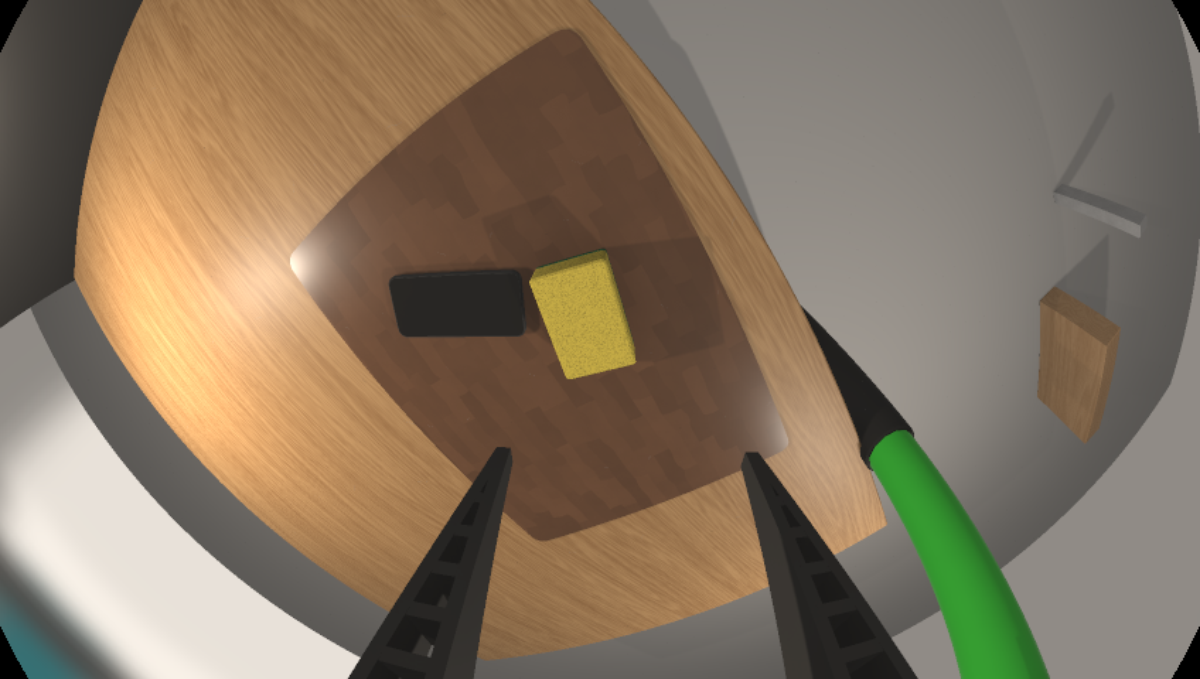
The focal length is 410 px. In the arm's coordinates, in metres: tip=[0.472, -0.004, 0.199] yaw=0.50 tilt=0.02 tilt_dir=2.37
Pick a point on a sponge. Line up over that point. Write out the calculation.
Sponge: at (583, 314)
Spot straight below the gripper: (616, 234)
Offset right in the image ≈ -0.028 m
Offset up in the image ≈ -0.068 m
Image right, in the arm's axes = (cos(yaw), sin(yaw)) = (cos(0.50), sin(0.50)) = (0.878, 0.479)
Image up, in the arm's axes = (-sin(yaw), cos(yaw)) = (-0.479, 0.878)
Move = offset right × image right + offset up × image up = -0.028 × (0.878, 0.479) + (-0.068) × (-0.479, 0.878) = (0.008, -0.073) m
Goal = tip + move = (0.472, -0.004) + (0.008, -0.073) = (0.480, -0.077) m
Length of the move = √(0.008² + (-0.073)²) = 0.073 m
Lined up before the move (within 0.02 m)? 0.073 ≥ 0.02, so no
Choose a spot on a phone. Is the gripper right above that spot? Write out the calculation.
Phone: at (459, 303)
Spot straight below the gripper: (616, 234)
Offset right in the image ≈ -0.161 m
Offset up in the image ≈ -0.073 m
Image right, in the arm's axes = (cos(yaw), sin(yaw)) = (cos(0.50), sin(0.50)) = (0.878, 0.479)
Image up, in the arm's axes = (-sin(yaw), cos(yaw)) = (-0.479, 0.878)
Move = offset right × image right + offset up × image up = -0.161 × (0.878, 0.479) + (-0.073) × (-0.479, 0.878) = (-0.106, -0.141) m
Goal = tip + move = (0.472, -0.004) + (-0.106, -0.141) = (0.366, -0.145) m
Length of the move = √((-0.106)² + (-0.141)²) = 0.176 m
Lined up (within 0.02 m)? 0.176 ≥ 0.02, so no
